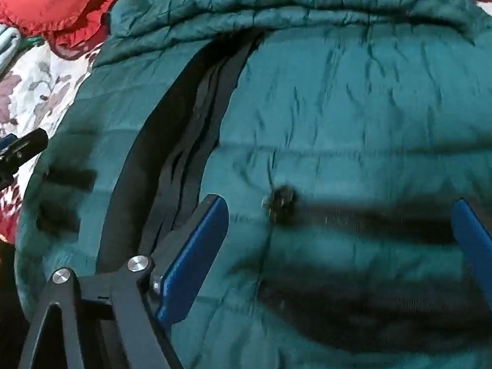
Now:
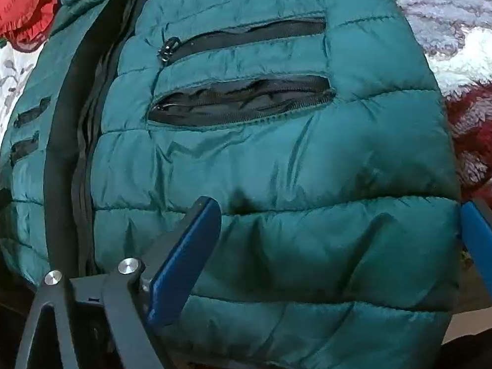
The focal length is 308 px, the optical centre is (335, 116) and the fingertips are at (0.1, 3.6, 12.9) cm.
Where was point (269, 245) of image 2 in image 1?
out of view
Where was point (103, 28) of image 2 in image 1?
[171, 113]
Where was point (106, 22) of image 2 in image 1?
[175, 105]
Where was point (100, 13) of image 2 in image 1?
[168, 90]
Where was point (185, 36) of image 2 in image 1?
[307, 193]
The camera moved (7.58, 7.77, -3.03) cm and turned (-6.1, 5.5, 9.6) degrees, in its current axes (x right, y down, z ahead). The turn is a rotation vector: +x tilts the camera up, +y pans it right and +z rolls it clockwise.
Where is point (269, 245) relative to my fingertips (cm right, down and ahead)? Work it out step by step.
Match in image 1: out of view, so can't triangulate
Depth by eye: about 11.6 cm
Right of the camera: about -2.7 cm
Down from the camera: about 5.2 cm
From the fingertips = (right, down, depth) - fingertips = (-2.7, 5.2, 11.6) - (0.1, 3.6, 12.9) = (-2.8, 1.6, -1.3) cm
Between the fingers? maybe
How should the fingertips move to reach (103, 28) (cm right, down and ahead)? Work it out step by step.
Match in image 1: (171, 113)
Lens distortion: too large to triangulate
Depth by eye: about 20.9 cm
Right of the camera: about -20.8 cm
Down from the camera: about -8.0 cm
From the fingertips = (right, down, depth) - fingertips = (-20.8, -8.0, 20.9) - (0.1, 3.6, 12.9) = (-20.9, -11.6, 8.0) cm
Between the fingers? no
